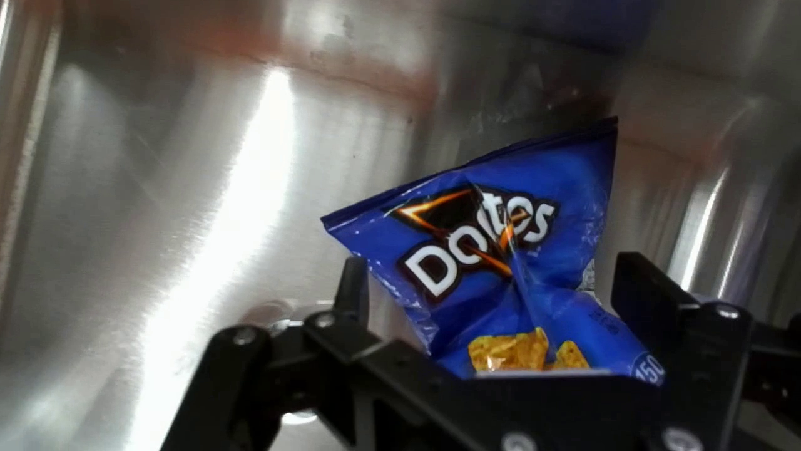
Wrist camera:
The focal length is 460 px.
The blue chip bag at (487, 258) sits 0.18 m from the camera.
